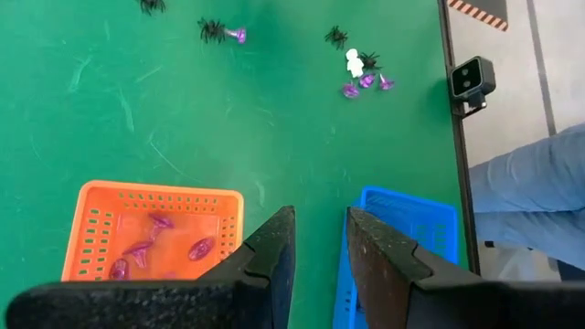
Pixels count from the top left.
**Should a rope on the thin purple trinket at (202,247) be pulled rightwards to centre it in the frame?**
Yes.

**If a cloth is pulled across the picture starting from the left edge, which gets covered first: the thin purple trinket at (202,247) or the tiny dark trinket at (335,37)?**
The thin purple trinket.

